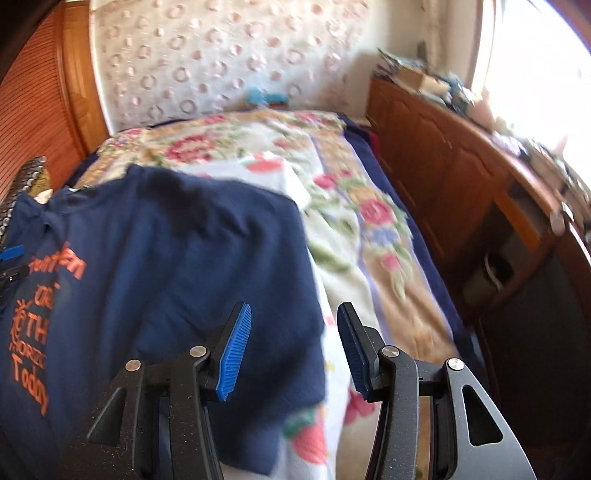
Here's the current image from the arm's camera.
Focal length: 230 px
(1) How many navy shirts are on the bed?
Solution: Just one
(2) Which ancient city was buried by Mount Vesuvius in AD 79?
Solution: Pompeii was buried by the eruption of Mount Vesuvius in AD 79.
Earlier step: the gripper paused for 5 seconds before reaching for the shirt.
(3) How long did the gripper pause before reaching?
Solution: 5 seconds
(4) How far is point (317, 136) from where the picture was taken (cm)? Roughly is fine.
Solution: Roughly 93 cm.
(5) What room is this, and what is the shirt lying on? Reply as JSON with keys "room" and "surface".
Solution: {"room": "bedroom", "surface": "bed"}
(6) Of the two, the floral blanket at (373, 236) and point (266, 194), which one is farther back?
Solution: the floral blanket at (373, 236)
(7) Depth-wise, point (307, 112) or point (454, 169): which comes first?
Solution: The closer one is point (454, 169).
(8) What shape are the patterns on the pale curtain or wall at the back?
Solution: Round circles
